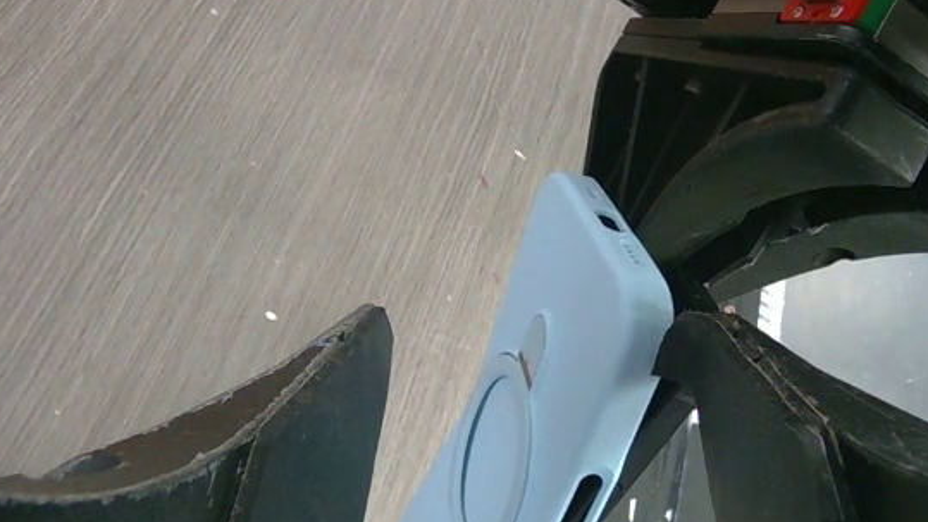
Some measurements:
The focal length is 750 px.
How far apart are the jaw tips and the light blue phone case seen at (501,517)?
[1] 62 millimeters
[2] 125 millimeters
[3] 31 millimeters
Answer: [1]
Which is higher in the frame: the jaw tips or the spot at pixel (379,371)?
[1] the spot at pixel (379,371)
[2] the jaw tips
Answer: [2]
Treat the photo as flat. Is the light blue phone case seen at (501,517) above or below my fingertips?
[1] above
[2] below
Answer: [2]
